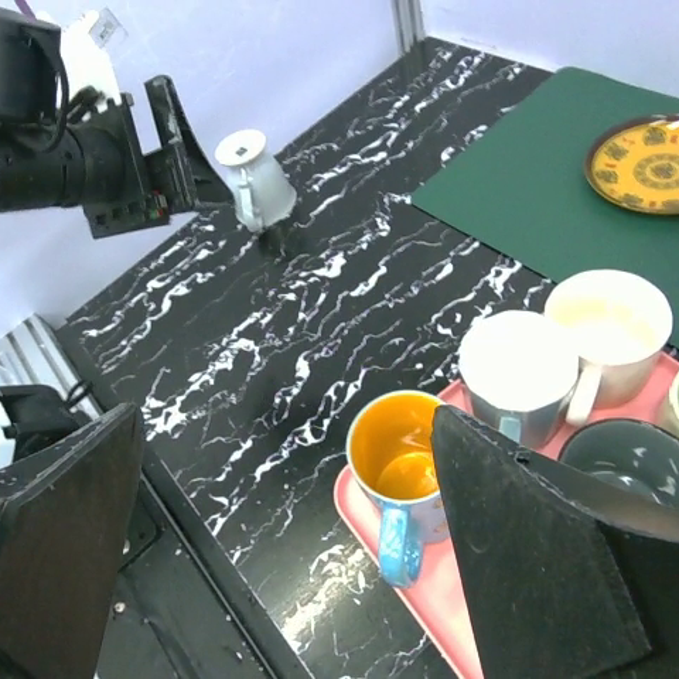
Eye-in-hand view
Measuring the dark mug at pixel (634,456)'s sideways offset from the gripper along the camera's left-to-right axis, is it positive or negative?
Positive.
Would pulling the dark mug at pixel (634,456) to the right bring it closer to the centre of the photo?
No.
